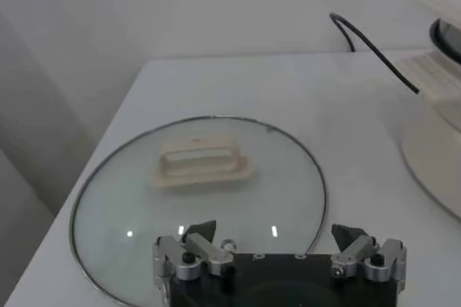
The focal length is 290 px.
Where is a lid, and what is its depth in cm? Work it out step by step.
Position in the image: (267, 206)
Opposite edges: (74, 256), (311, 156)
Apparent size = sqrt((311 - 74)^2 + (256 - 156)^2) = 257 px
Actual size: about 27.7 cm
Distance = focal length * actual size / apparent size = 290 * 27.7 / 257 = 31.3 cm
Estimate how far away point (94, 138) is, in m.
0.704
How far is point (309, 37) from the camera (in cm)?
59.6
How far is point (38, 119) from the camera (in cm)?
65.7
